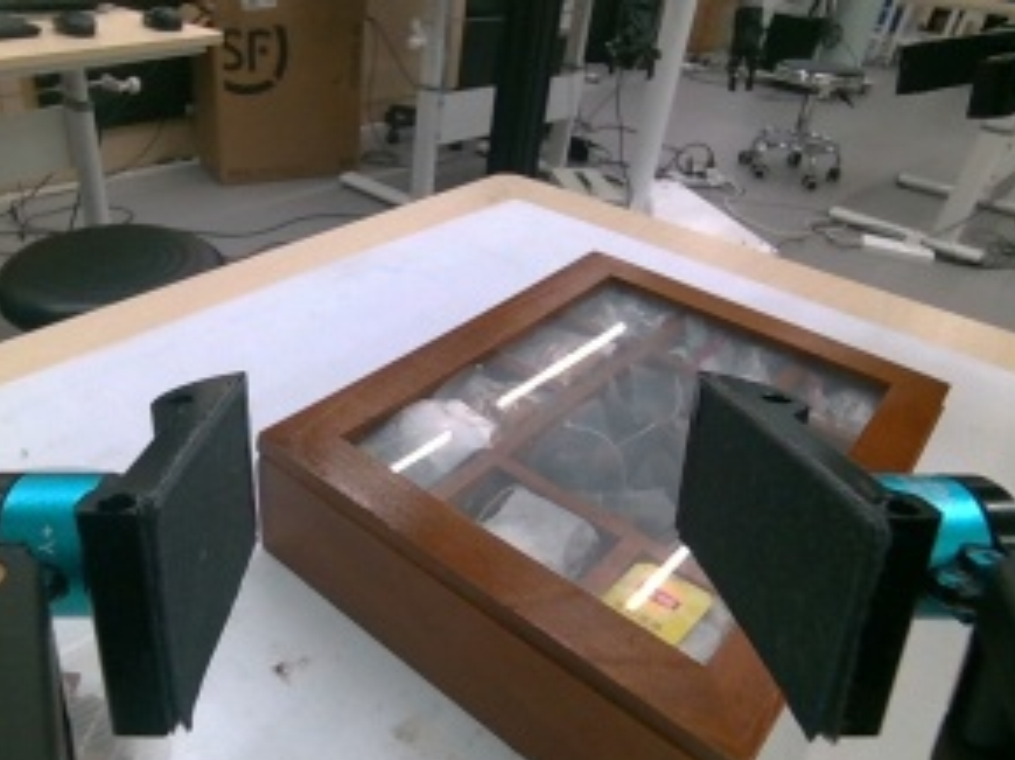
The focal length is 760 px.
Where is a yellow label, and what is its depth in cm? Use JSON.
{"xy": [656, 597], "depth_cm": 24.8}
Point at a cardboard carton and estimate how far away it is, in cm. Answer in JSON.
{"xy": [281, 78], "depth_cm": 261.4}
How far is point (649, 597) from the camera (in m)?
0.25
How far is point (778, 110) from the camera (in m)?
3.83
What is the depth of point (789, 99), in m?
3.98
